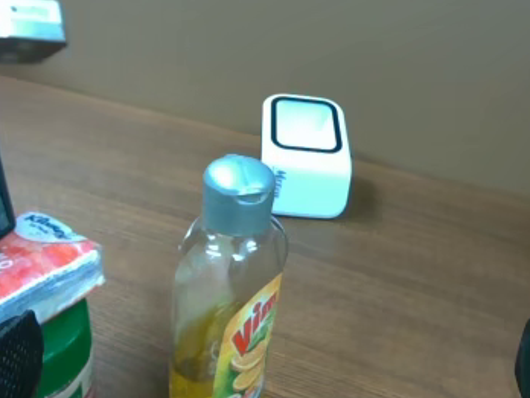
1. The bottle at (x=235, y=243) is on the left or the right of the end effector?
Left, no doubt.
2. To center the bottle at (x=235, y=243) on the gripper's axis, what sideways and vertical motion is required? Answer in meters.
It's 0.020 m left and 0.048 m down in the gripper's frame.
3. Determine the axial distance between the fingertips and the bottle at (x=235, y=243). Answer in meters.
0.104 m along the approach axis.
